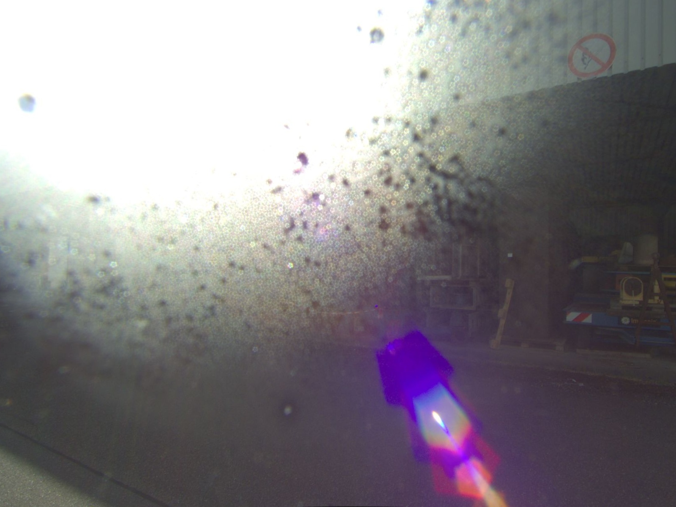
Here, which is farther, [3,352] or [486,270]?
[486,270]

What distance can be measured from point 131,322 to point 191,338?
2.88m

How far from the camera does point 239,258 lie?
61.6ft

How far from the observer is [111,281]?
12704mm

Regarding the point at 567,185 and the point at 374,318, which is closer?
the point at 374,318

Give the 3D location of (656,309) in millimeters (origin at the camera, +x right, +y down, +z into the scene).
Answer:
(4743, 805, 6027)

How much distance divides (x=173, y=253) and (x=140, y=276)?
370cm

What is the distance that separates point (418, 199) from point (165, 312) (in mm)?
12394

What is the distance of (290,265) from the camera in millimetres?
22311

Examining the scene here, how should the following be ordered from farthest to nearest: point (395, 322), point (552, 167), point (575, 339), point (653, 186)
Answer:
point (653, 186) > point (552, 167) > point (575, 339) > point (395, 322)

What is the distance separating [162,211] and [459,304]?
928 inches

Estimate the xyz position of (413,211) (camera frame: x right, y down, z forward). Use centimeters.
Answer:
(401, -216, 2186)

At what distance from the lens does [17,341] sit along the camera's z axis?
310 inches

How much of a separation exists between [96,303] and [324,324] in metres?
6.54

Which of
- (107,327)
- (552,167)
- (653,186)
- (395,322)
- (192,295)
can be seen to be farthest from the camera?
(653,186)

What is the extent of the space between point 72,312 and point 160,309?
2642 millimetres

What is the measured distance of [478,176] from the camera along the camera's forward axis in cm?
1560

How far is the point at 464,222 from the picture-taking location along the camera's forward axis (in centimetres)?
1940

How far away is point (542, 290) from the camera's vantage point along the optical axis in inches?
274

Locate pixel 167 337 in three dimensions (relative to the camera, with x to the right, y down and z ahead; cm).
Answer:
(-337, 160, 830)

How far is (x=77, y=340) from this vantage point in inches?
311

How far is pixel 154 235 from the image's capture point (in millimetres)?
15439

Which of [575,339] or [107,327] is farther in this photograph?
[107,327]
